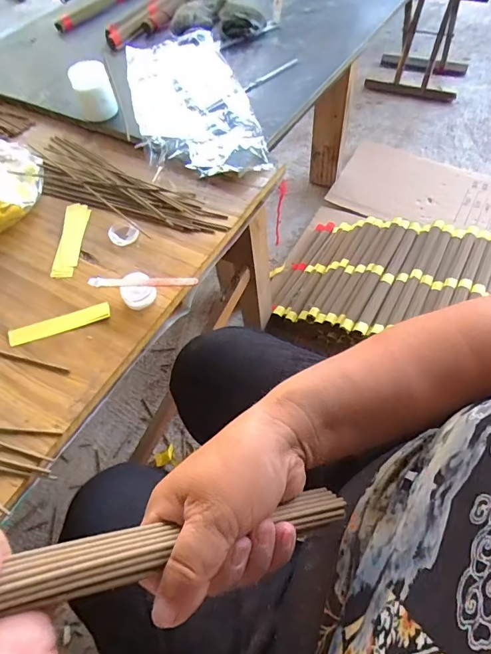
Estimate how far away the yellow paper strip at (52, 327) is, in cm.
46.8
